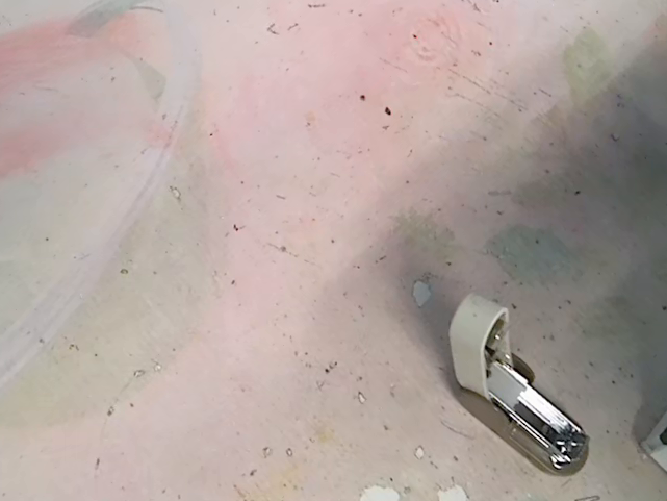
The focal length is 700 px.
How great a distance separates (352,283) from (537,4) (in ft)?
0.663

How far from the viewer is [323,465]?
13.50 inches

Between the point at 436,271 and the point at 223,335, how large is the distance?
0.116 metres

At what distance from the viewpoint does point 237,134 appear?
14.79 inches

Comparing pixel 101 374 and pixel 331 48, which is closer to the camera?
pixel 101 374

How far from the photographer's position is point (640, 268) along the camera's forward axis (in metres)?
0.404

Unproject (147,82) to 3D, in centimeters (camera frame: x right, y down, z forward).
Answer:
(-10.5, -8.6, 37.3)

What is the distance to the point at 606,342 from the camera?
0.389 m

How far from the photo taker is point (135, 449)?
32.6cm

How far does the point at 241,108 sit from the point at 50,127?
10.4cm

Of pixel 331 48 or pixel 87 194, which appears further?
pixel 331 48

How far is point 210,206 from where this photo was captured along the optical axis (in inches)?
14.28

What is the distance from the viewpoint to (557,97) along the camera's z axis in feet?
1.384

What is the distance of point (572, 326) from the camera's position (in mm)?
388

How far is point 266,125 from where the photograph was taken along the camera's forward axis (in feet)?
1.249

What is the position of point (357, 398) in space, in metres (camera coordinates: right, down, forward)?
(0.009, 0.067, 0.354)

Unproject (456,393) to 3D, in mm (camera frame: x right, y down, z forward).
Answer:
(57, 65, 365)

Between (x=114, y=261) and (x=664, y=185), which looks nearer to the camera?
(x=114, y=261)

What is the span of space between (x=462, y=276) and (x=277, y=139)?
0.390ft

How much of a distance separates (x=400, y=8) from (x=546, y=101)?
9.7 cm

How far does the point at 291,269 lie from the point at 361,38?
0.136m
